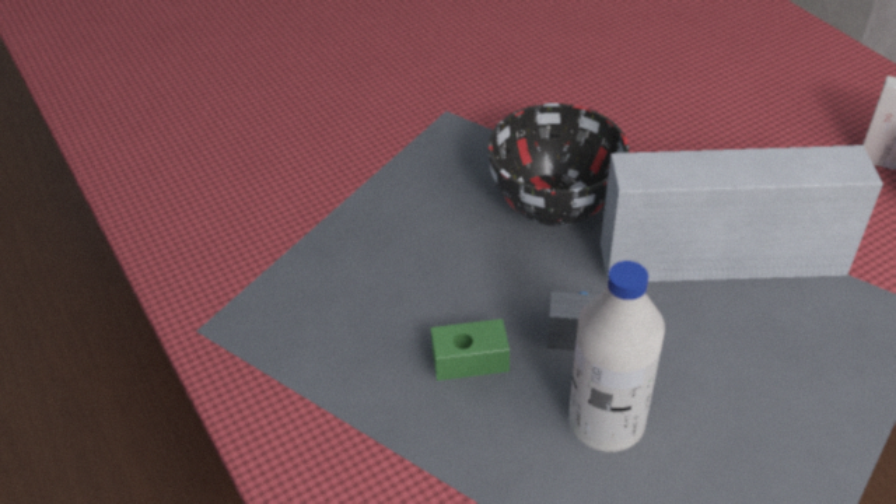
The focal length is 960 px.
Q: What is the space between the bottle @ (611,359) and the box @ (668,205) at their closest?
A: 13.3cm.
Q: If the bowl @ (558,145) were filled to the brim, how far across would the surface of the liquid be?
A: 14.1cm.
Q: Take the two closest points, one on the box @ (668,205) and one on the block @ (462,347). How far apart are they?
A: 13.3cm.
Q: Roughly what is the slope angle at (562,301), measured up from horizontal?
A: 0 deg.
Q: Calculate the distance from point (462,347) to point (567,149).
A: 30.2cm.
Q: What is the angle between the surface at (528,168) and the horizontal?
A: 52 deg.
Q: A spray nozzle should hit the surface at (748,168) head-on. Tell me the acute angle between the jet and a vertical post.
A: 0 deg.
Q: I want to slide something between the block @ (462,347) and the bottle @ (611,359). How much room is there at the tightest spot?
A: 6.8cm.
